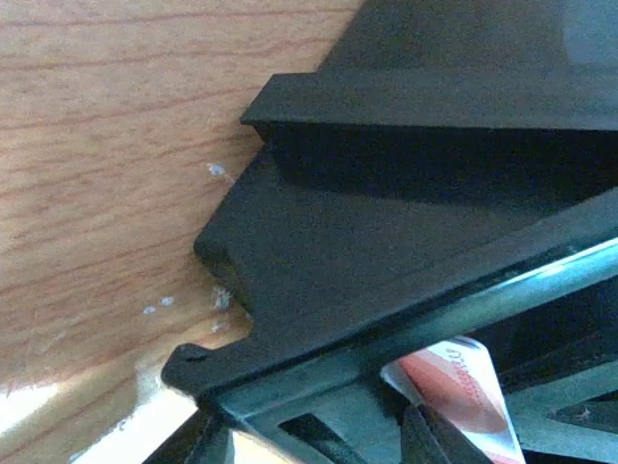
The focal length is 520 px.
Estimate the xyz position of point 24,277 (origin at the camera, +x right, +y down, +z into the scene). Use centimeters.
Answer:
(-4.2, 0.7, 7.6)

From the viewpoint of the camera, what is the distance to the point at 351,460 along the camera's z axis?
0.095 m

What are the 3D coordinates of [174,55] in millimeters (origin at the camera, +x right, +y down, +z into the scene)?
(-24, -31, 92)

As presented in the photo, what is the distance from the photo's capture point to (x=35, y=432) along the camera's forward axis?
81mm

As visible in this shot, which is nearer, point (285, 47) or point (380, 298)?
point (380, 298)

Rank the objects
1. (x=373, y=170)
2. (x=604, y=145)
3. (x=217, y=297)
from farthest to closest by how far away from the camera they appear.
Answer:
(x=217, y=297), (x=373, y=170), (x=604, y=145)

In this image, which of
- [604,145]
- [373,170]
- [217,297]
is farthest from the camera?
[217,297]

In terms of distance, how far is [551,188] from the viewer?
0.065 meters

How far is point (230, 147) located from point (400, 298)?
5.7cm

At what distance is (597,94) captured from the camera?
0.067 meters

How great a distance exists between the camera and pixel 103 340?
89 mm

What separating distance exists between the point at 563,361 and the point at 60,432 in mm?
92

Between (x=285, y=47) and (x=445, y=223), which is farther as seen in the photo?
(x=285, y=47)

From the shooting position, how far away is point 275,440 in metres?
0.078

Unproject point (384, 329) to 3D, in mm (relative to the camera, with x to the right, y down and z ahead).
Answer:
(9, 12, 63)

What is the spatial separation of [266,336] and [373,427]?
1.27 inches

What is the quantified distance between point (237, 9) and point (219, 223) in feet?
0.139

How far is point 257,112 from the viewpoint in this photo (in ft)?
0.330

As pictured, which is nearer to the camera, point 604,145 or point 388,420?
point 604,145

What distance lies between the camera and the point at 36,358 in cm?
7.9

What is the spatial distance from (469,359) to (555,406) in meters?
0.036

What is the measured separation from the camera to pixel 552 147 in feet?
0.223
